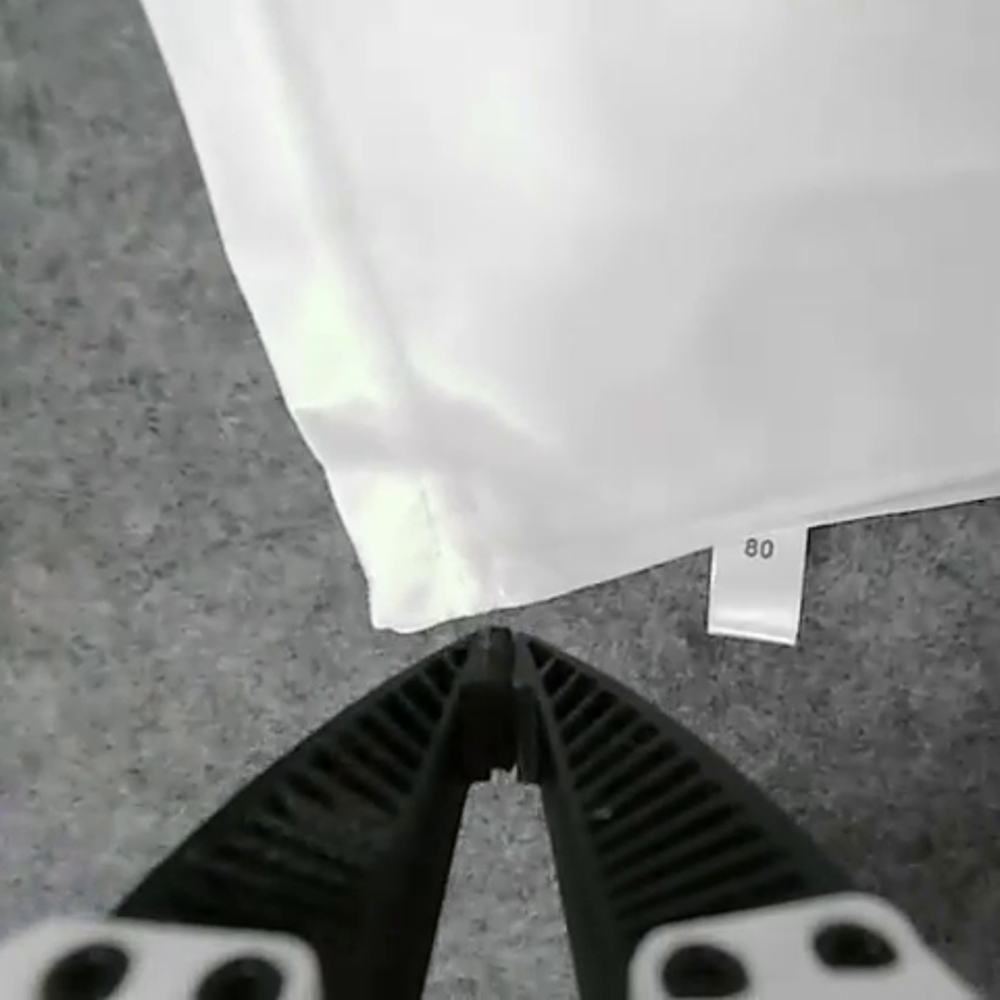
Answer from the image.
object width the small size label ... 0.015 meters
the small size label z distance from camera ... 0.157 meters
